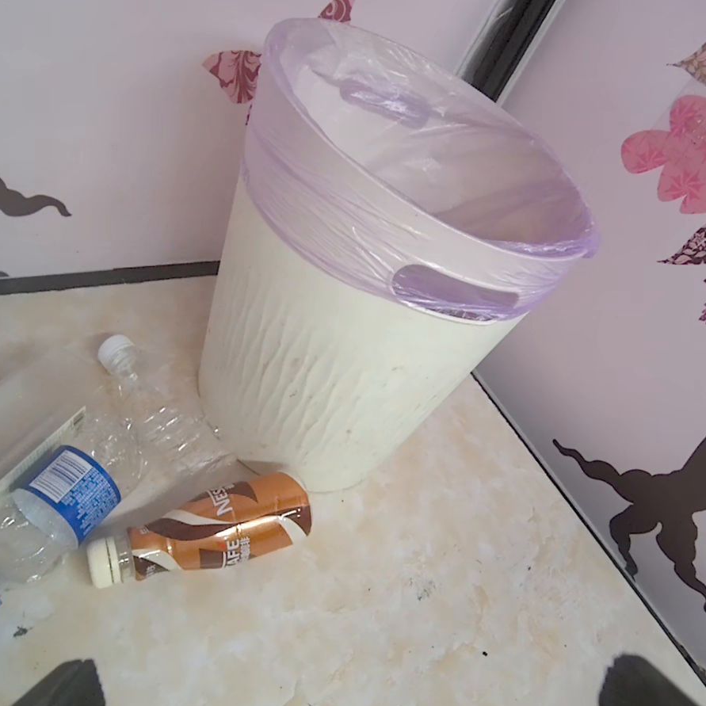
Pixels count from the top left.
Would the blue label need to be nudged right or left to be horizontally centred in the image? right
Is the blue label narrow enough relative to a 3 centimetres gripper opening? Yes or no? no
